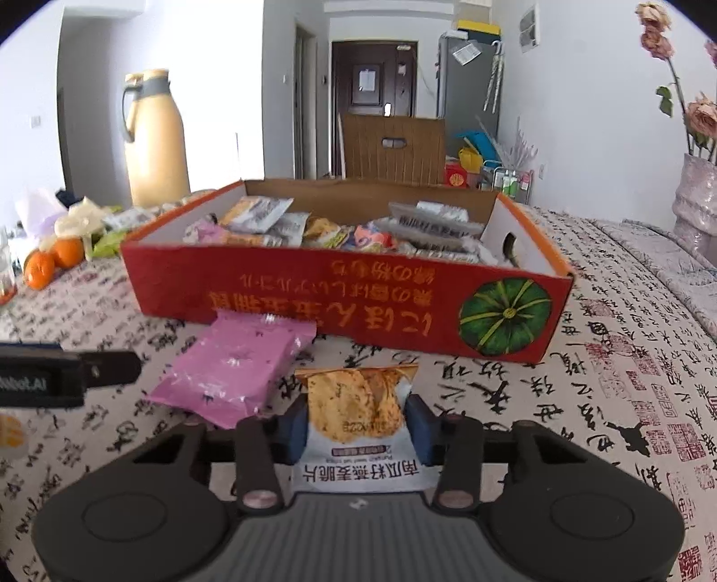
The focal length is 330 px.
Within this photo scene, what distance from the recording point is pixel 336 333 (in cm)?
22.4

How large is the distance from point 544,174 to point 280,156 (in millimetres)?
2357

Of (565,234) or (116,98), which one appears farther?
(116,98)

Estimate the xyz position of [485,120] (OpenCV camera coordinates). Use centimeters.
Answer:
(112.7, -181.9, 242.8)

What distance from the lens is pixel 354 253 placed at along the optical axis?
0.600ft

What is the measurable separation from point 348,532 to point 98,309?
13.50 inches

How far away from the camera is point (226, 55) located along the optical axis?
1943 millimetres

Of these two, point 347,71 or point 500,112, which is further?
point 347,71

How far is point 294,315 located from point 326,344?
30 mm

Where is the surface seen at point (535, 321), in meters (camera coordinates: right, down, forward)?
(0.110, -0.002, 0.189)

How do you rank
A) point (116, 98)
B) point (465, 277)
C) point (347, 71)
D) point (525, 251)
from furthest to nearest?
point (347, 71) → point (116, 98) → point (525, 251) → point (465, 277)

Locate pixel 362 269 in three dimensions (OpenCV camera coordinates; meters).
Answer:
(0.002, -0.031, 0.189)

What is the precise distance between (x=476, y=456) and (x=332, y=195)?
0.377 metres

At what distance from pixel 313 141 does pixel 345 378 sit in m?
4.178

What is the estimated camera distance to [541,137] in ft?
5.022

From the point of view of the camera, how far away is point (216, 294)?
0.722 ft

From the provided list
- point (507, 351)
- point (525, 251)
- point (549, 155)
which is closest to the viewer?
point (507, 351)

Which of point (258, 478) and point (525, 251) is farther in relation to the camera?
point (525, 251)

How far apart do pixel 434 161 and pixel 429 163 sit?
0.076ft

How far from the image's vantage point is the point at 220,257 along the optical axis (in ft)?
0.654

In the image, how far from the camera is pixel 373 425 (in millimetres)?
126

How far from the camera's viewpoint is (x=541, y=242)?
22.2cm

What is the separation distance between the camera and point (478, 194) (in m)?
0.355
